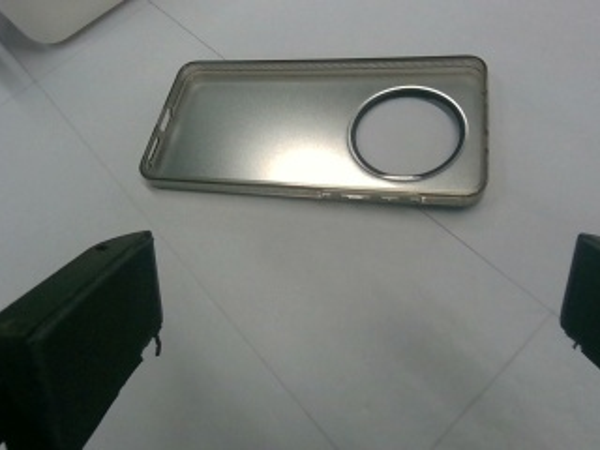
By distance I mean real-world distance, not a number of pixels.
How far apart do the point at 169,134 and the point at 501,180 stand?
0.561ft

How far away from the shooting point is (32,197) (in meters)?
0.227

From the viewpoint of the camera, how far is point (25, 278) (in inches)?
8.07

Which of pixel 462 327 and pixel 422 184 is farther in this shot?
pixel 422 184

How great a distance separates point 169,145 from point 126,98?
0.168 ft

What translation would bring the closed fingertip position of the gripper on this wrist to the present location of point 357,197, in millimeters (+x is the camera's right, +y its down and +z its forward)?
(11, -19, 74)

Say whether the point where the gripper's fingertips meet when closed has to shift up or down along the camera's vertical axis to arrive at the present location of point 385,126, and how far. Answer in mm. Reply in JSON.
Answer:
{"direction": "up", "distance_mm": 55}

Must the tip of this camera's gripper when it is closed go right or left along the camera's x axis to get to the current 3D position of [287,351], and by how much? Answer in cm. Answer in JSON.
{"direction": "left", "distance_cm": 2.0}

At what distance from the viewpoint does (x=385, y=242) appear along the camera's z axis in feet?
0.574

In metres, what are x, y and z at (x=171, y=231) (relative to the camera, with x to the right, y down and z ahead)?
(-0.062, 0.003, 0.200)

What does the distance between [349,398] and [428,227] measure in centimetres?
7.7

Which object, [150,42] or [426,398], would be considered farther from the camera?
[150,42]

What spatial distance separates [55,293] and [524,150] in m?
0.186

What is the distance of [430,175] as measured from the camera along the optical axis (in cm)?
18.4

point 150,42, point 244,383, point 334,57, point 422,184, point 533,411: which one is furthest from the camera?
point 150,42

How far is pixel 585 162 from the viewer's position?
0.172m

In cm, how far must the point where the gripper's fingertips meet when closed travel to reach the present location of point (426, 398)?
7.3

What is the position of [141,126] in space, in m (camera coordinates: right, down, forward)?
(-0.089, -0.055, 0.234)

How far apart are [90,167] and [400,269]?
0.570 ft

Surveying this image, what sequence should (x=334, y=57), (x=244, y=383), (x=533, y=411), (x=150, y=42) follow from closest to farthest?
(x=533, y=411), (x=244, y=383), (x=334, y=57), (x=150, y=42)

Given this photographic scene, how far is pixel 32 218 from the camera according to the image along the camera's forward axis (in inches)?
8.70

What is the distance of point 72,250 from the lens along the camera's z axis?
20.7cm

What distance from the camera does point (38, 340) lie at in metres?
0.057

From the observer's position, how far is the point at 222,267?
0.186 meters

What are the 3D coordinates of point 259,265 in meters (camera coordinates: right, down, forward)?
(-0.018, 0.018, 0.183)

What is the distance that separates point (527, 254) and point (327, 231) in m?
0.084
